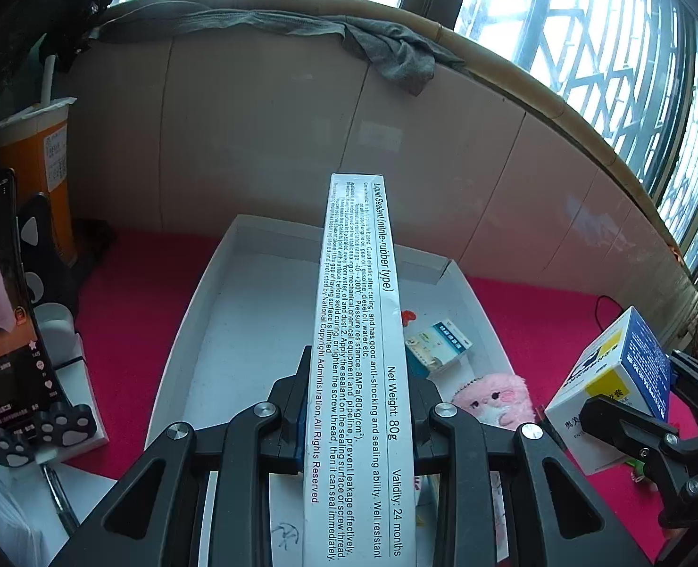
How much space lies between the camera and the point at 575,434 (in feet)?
0.325

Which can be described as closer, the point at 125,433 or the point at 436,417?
the point at 436,417

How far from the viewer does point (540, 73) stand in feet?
1.322

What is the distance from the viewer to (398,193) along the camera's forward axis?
0.314m

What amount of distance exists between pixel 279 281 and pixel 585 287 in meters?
0.640

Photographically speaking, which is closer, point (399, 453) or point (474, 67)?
point (399, 453)

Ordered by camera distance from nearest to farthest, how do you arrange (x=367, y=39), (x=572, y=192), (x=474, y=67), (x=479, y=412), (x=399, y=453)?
(x=399, y=453) → (x=479, y=412) → (x=367, y=39) → (x=474, y=67) → (x=572, y=192)

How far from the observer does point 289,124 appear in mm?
248

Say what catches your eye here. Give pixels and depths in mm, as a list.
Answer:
- white tray (224, 338): 210 mm

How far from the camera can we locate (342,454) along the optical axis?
64 mm

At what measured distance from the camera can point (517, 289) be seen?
42.3 centimetres

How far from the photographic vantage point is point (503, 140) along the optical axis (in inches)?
11.15

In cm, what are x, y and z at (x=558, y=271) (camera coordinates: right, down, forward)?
(39.5, -2.5, 44.6)

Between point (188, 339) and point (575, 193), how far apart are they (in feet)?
1.730

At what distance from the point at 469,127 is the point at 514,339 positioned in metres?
0.259

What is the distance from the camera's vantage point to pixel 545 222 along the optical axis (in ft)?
1.212

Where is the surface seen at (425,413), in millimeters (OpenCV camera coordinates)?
(23, 38, 78)

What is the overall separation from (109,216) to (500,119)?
48.1cm
